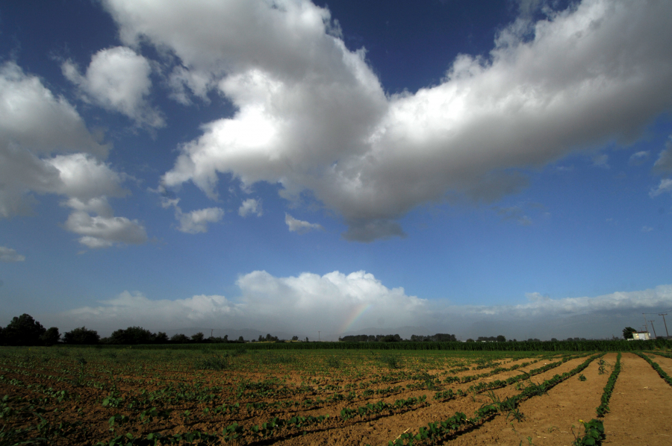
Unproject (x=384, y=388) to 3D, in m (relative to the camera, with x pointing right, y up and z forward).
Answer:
(2.49, -8.43, 15.48)

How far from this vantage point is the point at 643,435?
7.96 meters

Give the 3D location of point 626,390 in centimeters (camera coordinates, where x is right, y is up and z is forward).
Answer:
(1390, -803, 1456)

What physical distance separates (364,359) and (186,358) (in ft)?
70.7

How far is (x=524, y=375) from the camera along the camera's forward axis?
19.4 m

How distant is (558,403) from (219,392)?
45.9ft

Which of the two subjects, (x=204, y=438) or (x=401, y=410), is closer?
(x=204, y=438)

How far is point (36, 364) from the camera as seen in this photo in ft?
85.7

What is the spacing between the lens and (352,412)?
9.62m

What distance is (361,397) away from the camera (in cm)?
1279

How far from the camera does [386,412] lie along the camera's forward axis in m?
10.1

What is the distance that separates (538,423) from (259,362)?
30254 mm

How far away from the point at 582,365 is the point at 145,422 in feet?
108

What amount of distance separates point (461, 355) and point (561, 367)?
24311 millimetres

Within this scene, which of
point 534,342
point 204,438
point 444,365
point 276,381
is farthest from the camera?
point 534,342

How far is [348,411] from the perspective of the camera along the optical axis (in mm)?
9500

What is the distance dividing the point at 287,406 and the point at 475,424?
628 centimetres

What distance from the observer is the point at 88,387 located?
14609mm

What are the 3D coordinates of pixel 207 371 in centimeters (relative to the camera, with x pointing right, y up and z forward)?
(-1030, -1185, 2430)

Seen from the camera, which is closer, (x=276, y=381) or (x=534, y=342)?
(x=276, y=381)

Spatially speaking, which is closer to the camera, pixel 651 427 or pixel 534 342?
pixel 651 427

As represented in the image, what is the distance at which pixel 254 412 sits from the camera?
10.1m

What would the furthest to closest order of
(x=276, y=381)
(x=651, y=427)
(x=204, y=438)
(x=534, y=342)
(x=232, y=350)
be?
1. (x=534, y=342)
2. (x=232, y=350)
3. (x=276, y=381)
4. (x=651, y=427)
5. (x=204, y=438)
